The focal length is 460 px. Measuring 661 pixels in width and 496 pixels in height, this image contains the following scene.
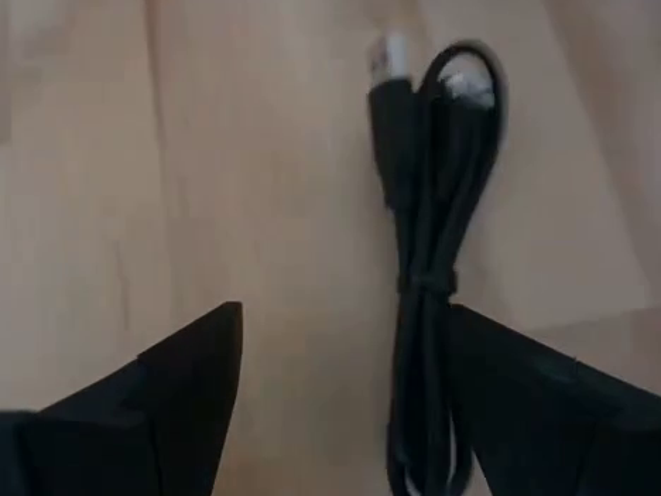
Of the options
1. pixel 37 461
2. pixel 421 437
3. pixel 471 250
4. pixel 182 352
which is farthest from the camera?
pixel 471 250

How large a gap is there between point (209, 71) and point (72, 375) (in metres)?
0.099

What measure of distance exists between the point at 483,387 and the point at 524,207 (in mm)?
68

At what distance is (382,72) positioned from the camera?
0.460ft

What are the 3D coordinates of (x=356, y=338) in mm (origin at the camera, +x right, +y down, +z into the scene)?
(7, 25, 125)

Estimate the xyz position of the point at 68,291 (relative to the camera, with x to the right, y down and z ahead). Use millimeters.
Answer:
(-74, 12, 125)

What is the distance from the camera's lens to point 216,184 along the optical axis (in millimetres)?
135

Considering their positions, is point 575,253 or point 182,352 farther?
point 575,253

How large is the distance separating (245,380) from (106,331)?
0.134ft

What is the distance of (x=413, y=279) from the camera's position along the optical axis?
119 millimetres

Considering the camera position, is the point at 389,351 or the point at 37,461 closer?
the point at 37,461

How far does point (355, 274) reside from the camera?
0.129 m

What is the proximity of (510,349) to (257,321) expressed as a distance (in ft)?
0.222

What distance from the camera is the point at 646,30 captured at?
15.3 centimetres

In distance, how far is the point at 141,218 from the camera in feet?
0.430

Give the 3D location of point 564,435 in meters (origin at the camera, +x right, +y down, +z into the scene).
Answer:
(0.033, 0.027, 0.066)

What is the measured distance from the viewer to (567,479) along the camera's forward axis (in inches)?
2.60

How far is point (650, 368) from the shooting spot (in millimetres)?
125

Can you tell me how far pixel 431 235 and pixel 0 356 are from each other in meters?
0.121

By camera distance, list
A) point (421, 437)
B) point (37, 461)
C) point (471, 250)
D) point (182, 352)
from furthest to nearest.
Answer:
point (471, 250), point (421, 437), point (182, 352), point (37, 461)

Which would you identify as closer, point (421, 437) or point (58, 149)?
point (421, 437)

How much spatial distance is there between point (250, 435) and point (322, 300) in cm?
4.0

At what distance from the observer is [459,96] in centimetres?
13.1
